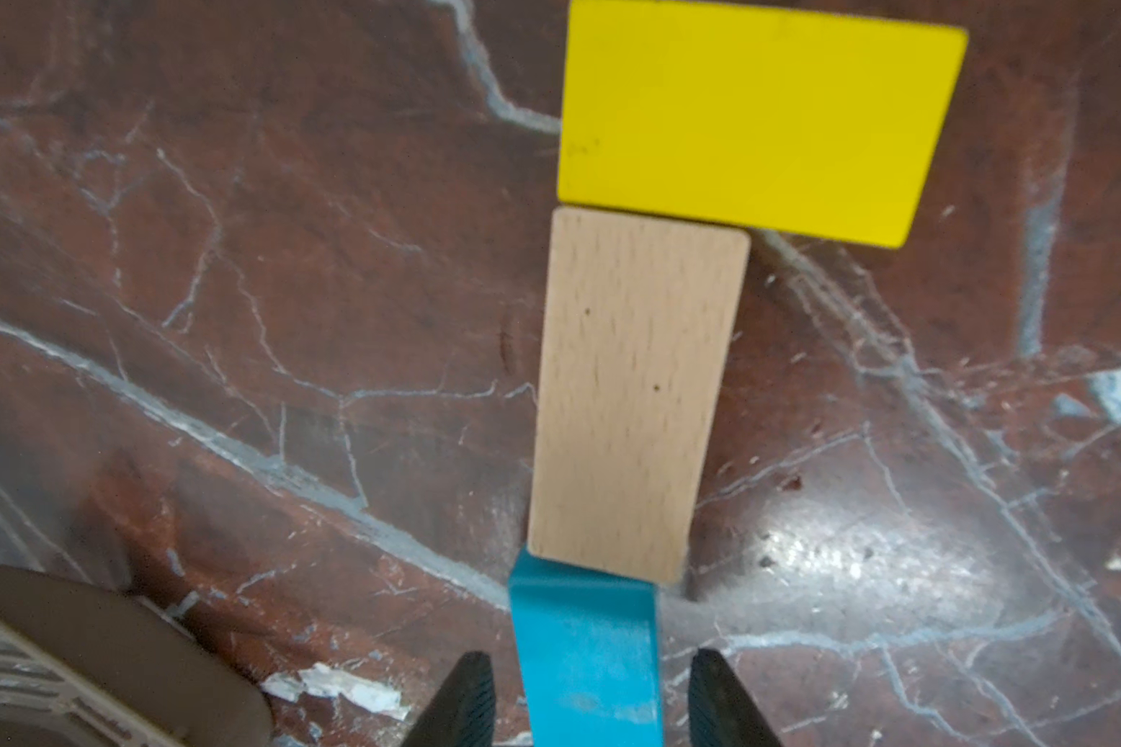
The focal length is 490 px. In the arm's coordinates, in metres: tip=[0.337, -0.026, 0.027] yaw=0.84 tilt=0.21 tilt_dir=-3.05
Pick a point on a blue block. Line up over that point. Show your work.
Blue block: pixel (587, 683)
Going straight down, the gripper lands at: (593, 664)
Offset right in the image ≈ -0.001 m
Offset up in the image ≈ -0.005 m
Image right, in the arm's axes = (cos(yaw), sin(yaw)) = (cos(0.84), sin(0.84)) = (0.667, 0.745)
Image up, in the arm's axes = (-sin(yaw), cos(yaw)) = (-0.745, 0.667)
Move = offset right · image right + offset up · image up = -0.001 · (0.667, 0.745) + (-0.005) · (-0.745, 0.667) = (0.003, -0.004) m
Target = tip + move = (0.337, -0.026) + (0.003, -0.004) = (0.340, -0.030) m
Distance to move = √(0.003² + (-0.004)²) = 0.005 m
Lined up already (within 0.02 m)? 0.005 < 0.02, so yes
